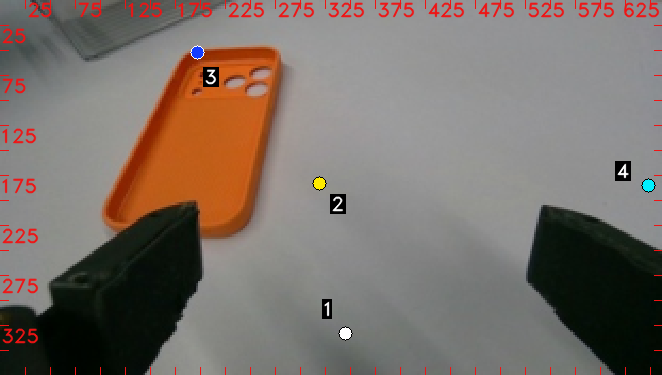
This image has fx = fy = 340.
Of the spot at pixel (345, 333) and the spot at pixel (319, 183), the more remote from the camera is the spot at pixel (319, 183).
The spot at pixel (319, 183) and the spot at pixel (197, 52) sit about fifteen centimetres from each other.
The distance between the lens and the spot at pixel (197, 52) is twenty-five centimetres.
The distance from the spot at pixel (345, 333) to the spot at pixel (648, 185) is seventeen centimetres.
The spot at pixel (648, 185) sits seventeen centimetres from the camera.
